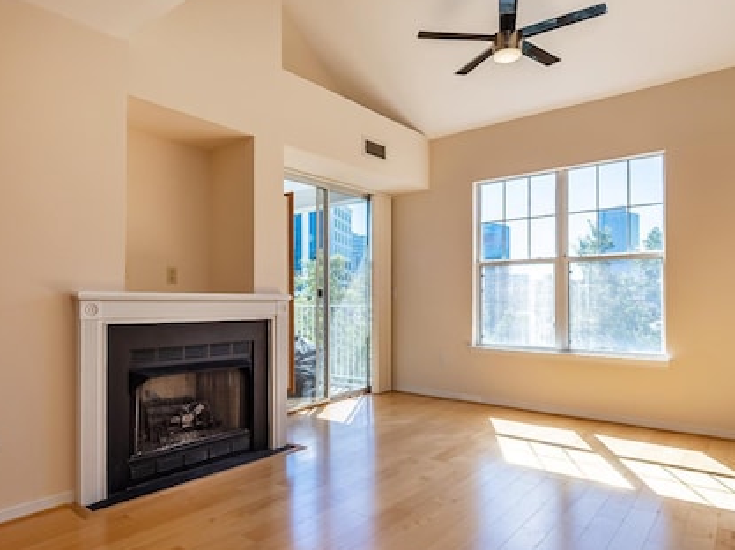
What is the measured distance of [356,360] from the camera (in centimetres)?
551

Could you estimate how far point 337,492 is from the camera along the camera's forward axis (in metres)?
2.78

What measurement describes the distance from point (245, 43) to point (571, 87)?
9.20ft

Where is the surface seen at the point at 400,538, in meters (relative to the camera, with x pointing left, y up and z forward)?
(-0.15, -1.20, 2.24)

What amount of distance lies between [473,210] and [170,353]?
11.3 ft

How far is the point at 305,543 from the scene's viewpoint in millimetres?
2185

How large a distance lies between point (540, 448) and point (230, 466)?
219 centimetres

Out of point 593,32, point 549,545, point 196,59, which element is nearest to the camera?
point 549,545

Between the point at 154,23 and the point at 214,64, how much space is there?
1.43 ft

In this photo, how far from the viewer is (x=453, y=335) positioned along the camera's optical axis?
5.38 metres

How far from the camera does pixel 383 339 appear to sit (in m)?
5.69

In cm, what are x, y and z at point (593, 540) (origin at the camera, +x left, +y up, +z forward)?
(-102, -120, 226)

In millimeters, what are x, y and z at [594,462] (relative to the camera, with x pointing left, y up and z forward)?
(-1510, -1255, 3342)

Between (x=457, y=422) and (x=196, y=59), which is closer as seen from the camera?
(x=196, y=59)

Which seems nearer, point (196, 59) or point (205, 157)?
point (196, 59)

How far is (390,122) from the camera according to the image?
16.6 ft

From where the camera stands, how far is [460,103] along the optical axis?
16.3 ft

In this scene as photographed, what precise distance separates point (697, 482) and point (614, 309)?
5.76 feet

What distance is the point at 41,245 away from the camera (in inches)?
100

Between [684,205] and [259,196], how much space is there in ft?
11.1

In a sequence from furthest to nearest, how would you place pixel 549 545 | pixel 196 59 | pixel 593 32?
pixel 593 32 → pixel 196 59 → pixel 549 545

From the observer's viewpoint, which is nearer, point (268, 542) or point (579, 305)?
point (268, 542)

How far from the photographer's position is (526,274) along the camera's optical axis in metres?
4.99
